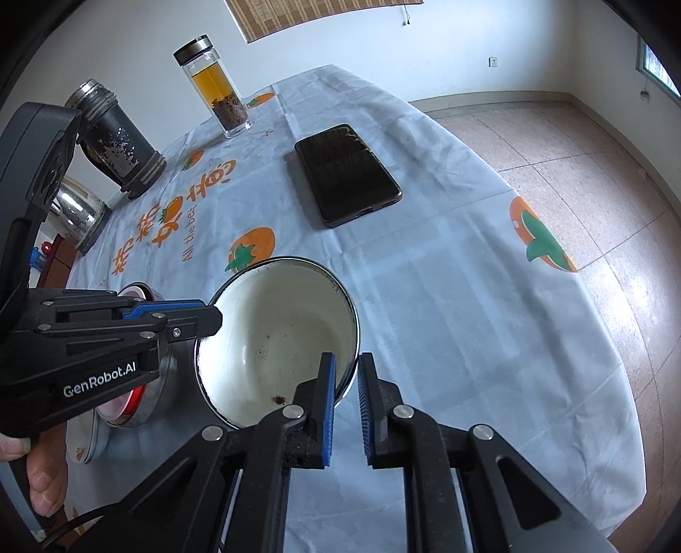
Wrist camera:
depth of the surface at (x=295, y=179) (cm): 27.0
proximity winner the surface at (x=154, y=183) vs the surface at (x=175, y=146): surface at (x=154, y=183)
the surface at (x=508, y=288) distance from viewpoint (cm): 16.0
